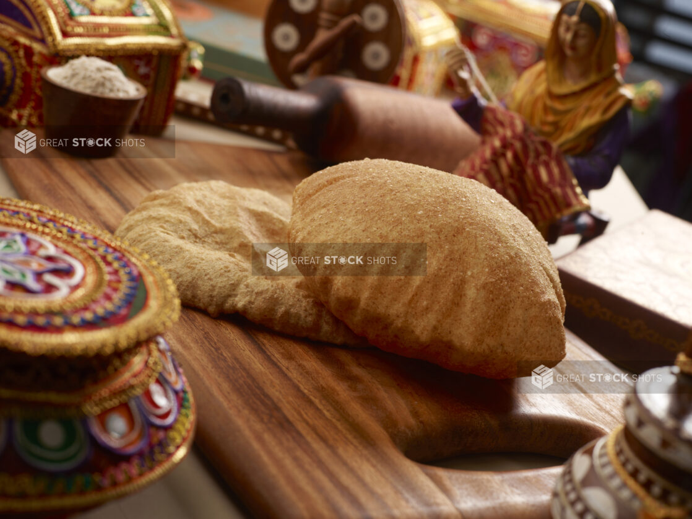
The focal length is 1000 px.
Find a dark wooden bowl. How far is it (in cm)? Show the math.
Position in the image: (86, 117)
Endpoints: (43, 112), (134, 122)
Size in pixels = sqrt((134 - 43)^2 + (122 - 112)^2) = 92 px
True size: about 6.8 cm
Depth = focal length * true size / size in pixels = 1000 * 6.8 / 92 = 73.9 cm
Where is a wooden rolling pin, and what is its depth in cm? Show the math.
Position in the image: (352, 119)
Endpoints: (213, 96), (479, 140)
Size in pixels = sqrt((479 - 213)^2 + (140 - 96)^2) = 270 px
True size: about 23.8 cm
Depth = focal length * true size / size in pixels = 1000 * 23.8 / 270 = 88.1 cm
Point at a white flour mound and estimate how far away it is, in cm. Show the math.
Position in the image: (93, 77)
Endpoints: (51, 69), (138, 89)
Size in pixels = sqrt((138 - 51)^2 + (89 - 69)^2) = 89 px
True size: about 6.7 cm
Depth = focal length * true size / size in pixels = 1000 * 6.7 / 89 = 75.3 cm
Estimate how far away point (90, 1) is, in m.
0.809
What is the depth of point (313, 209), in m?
0.617
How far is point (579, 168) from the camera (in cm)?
77.9
